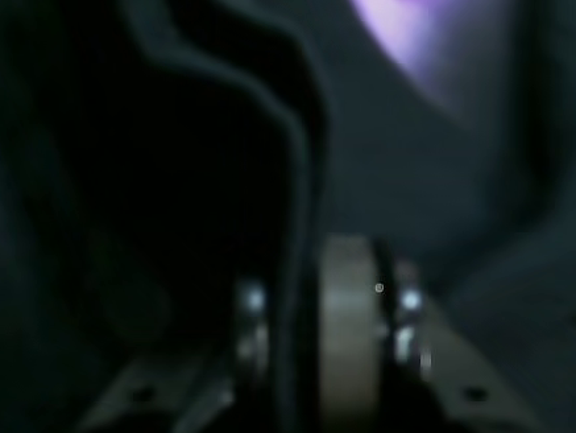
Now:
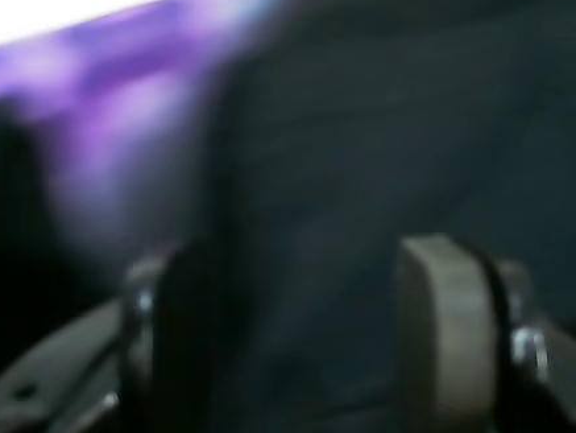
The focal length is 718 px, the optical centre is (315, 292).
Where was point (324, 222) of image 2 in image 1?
out of view
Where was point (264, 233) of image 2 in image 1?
[568, 80]
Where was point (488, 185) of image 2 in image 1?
out of view
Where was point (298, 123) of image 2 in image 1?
out of view
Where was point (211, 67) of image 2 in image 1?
out of view
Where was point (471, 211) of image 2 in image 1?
out of view
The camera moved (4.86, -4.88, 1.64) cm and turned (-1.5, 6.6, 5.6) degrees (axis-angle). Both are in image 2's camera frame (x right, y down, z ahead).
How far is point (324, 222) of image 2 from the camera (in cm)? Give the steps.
In image 1: out of view, so can't triangulate
Estimated depth ≈ 17.2 cm
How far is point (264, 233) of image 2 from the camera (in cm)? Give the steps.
In image 1: (568, 80)
Lens distortion: small
Corrected for the turn = (568, 80) rotated by (1.5, -6.6, -5.6) degrees = (458, 47)
Disparity in x = 458 − 264 = 194 px
Pixels from centre = 458 − 315 = 143 px
Depth = (focal length × move right − pixels from centre × move ahead) ÷ disparity = (718 × 4.86 − 143 × 1.64) ÷ 194 = (3489.48 − 234.52) ÷ 194 = 3254.96 ÷ 194 = 16.8 cm
